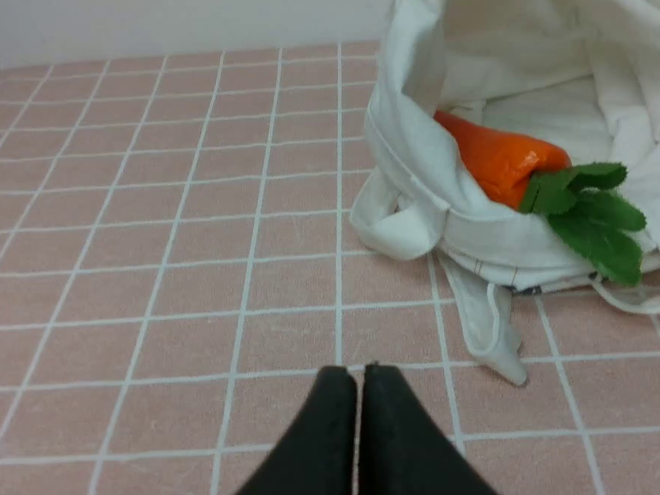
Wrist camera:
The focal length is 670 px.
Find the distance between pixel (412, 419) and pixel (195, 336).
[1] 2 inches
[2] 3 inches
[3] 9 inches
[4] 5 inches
[3] 9 inches
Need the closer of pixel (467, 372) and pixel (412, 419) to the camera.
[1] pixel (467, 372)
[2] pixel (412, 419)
[2] pixel (412, 419)
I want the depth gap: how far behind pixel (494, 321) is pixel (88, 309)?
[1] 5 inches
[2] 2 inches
[2] 2 inches
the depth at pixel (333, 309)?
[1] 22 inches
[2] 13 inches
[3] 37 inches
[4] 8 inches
[2] 13 inches
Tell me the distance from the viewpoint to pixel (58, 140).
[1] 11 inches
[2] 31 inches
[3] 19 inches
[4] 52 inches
[3] 19 inches
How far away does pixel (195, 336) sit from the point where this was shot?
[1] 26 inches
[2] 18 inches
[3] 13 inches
[3] 13 inches
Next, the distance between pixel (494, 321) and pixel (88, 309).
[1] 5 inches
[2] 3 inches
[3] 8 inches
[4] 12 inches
[3] 8 inches
